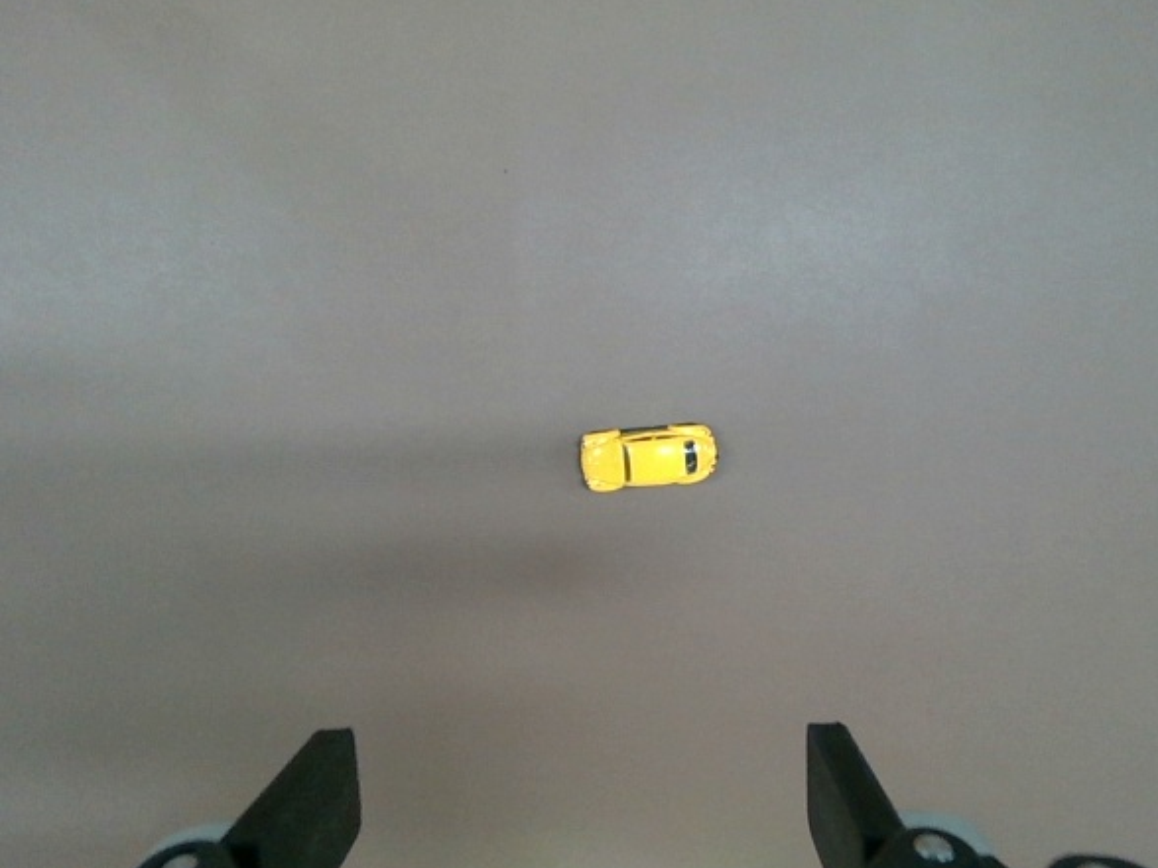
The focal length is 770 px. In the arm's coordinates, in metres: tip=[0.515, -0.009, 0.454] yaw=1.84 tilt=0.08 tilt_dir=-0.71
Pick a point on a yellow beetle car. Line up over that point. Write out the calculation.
Yellow beetle car: at (662, 455)
Where the gripper would land: (651, 450)
Error right in the image ≈ 0.009 m
Error up in the image ≈ -0.004 m
Image right, in the arm's axes = (cos(yaw), sin(yaw)) = (cos(1.84), sin(1.84)) = (-0.266, 0.964)
Image up, in the arm's axes = (-sin(yaw), cos(yaw)) = (-0.964, -0.266)
Move = error right × image right + error up × image up = 0.009 × (-0.266, 0.964) + (-0.004) × (-0.964, -0.266) = (0.001, 0.010) m
New position = tip + move = (0.515, -0.009) + (0.001, 0.010) = (0.516, 0.001) m
Distance to move = √(0.001² + 0.010²) = 0.010 m
Lined up before the move (within 0.02 m)? 0.010 < 0.02, so yes
